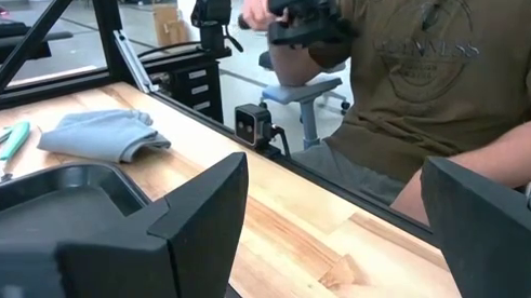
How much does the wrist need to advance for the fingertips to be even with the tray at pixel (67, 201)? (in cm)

The tray at pixel (67, 201): 21.4 cm.

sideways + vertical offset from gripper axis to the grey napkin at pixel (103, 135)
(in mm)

It's 266 mm left and 130 mm down in the gripper's frame.

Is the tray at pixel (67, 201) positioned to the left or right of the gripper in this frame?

Left, judging by the image.

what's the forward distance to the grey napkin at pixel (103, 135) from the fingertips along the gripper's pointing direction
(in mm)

The grey napkin at pixel (103, 135): 308 mm.

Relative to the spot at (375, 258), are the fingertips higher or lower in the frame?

The fingertips are higher in the frame.

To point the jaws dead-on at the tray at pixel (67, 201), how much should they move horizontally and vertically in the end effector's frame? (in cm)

The sideways and vertical offset from the gripper's axis to the tray at pixel (67, 201) is 26.0 cm left and 16.4 cm down.

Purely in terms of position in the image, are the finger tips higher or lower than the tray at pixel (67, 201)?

The finger tips are higher in the image.

